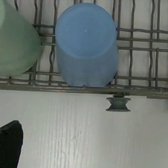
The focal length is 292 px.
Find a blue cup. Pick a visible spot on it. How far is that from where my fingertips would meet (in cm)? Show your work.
Where the fingertips would meet: at (105, 126), depth ≈ 14.9 cm
Blue cup: at (86, 44), depth ≈ 28.7 cm
Forward = object depth − fingertip depth = 28.7 − 14.9 = 13.8 cm
Right of the fingertips ≈ -2.1 cm
Down from the fingertips ≈ -6.3 cm
Distance = √(forward² + right² + down²) = √(13.8² + (-2.1)² + (-6.3)²) = 15.3 cm
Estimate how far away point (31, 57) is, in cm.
39.5
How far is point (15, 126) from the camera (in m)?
0.142
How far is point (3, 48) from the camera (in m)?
0.323
